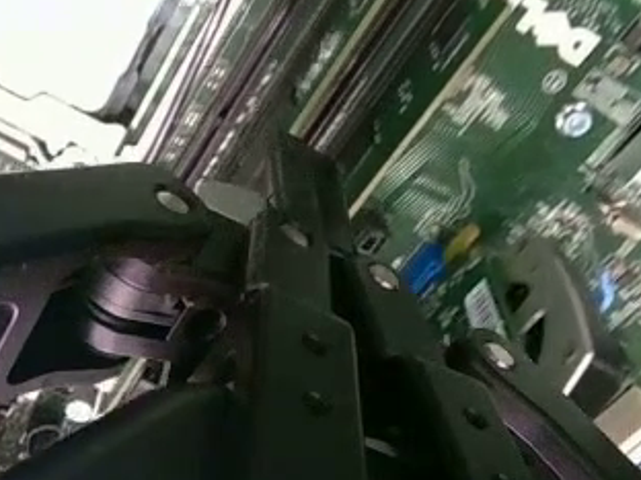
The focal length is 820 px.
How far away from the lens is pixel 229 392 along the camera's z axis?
0.089 m

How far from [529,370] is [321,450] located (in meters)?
0.057

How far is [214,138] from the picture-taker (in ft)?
0.659

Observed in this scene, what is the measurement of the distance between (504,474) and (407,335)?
0.031m

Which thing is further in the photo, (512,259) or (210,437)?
(512,259)

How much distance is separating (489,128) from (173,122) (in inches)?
3.04

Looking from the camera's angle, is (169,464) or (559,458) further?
(559,458)

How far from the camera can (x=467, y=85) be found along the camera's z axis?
0.644ft

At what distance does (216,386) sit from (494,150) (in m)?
0.134

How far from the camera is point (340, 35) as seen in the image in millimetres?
186

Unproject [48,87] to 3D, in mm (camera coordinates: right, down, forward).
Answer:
(-64, -36, 186)

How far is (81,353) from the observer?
0.105 meters

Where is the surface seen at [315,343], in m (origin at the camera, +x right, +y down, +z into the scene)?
(-0.001, 0.012, 0.097)

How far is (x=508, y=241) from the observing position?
21.2 centimetres

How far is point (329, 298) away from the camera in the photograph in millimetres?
116

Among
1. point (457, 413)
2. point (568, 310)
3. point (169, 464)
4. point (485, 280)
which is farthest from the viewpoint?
point (485, 280)

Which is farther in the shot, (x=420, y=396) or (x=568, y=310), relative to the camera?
(x=568, y=310)

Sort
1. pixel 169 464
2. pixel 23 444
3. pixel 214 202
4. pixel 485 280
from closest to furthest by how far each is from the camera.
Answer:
pixel 169 464
pixel 214 202
pixel 485 280
pixel 23 444

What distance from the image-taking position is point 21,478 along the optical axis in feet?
0.219

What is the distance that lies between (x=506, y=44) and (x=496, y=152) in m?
0.028

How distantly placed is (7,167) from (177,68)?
5.6cm

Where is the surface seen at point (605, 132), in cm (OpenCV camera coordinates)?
(6.8, -2.6, 20.4)

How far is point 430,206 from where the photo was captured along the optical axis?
0.215m
